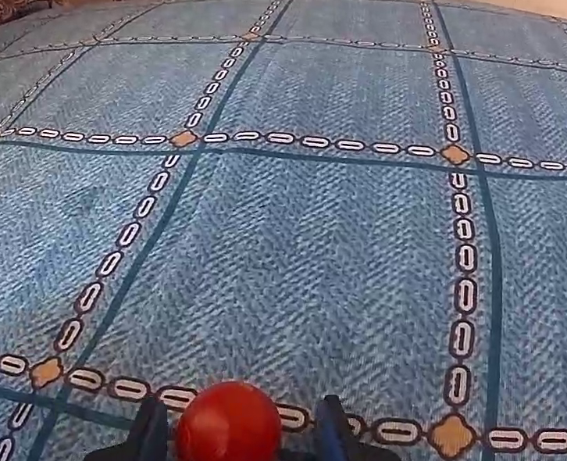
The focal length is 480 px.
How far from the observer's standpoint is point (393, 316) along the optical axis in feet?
0.472

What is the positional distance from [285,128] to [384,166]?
0.168 ft

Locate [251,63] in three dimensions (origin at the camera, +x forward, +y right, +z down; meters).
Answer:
(0.278, -0.017, -0.101)

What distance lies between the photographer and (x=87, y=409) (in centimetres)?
12.7

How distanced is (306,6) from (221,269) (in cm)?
29.4

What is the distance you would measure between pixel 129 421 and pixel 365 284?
86 millimetres

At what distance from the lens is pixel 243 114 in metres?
0.235

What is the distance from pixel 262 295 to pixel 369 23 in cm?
26.1

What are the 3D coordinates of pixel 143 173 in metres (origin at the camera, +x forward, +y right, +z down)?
(0.209, -0.062, -0.026)

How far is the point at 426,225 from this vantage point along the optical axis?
175 mm

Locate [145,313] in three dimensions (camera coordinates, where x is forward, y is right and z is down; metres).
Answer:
(0.152, -0.045, 0.027)

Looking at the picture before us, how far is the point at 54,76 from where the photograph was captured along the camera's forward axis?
0.954 feet

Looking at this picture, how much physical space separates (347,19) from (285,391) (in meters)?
0.302

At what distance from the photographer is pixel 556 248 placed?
159 mm

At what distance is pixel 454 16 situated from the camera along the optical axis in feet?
1.161

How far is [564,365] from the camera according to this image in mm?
127

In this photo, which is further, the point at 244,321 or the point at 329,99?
the point at 329,99

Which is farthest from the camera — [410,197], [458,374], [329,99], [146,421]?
[329,99]

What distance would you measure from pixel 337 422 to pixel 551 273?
0.103 metres

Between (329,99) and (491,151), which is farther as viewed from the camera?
(329,99)

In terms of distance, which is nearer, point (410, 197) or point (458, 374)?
point (458, 374)

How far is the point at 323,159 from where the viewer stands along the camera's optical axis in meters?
0.209

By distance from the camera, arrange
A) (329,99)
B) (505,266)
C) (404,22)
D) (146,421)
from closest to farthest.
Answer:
(146,421), (505,266), (329,99), (404,22)
